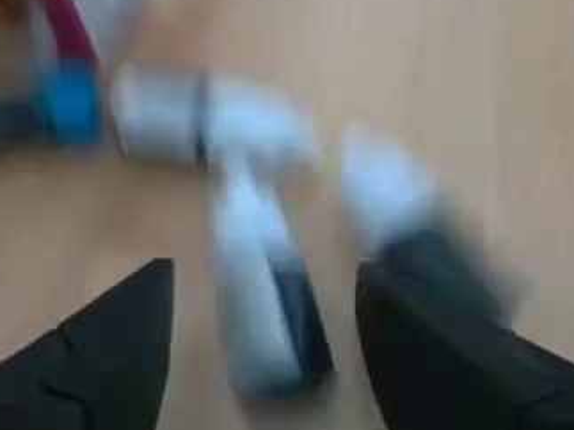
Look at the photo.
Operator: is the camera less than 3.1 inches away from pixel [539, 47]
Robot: no
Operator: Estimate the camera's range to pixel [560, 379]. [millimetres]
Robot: 67 millimetres
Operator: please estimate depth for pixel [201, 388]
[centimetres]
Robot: 11.8 centimetres
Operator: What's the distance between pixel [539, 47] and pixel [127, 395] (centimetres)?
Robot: 14.2 centimetres
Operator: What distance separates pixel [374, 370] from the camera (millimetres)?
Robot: 100 millimetres
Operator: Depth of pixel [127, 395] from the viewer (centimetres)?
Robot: 7.2 centimetres
